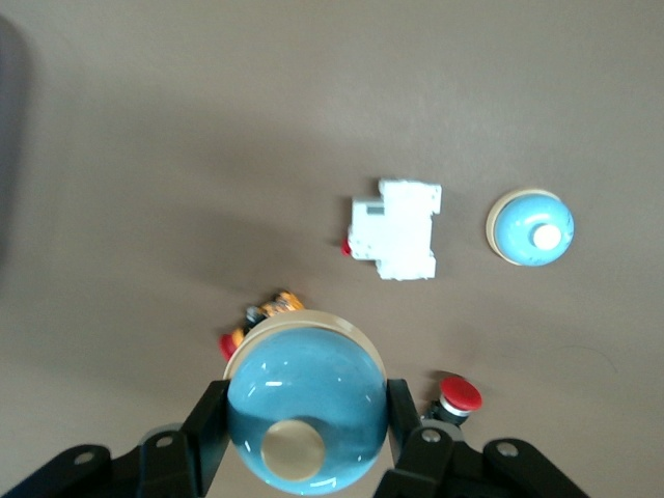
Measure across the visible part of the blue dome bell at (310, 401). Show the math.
True size ≈ 5.5 cm
Endpoints: (227, 405), (386, 399)
Size in the image = √((386 - 227)² + (405 - 399)²) = 159 px
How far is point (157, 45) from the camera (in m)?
0.310
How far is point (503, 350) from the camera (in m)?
0.373
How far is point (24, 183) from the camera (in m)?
0.342
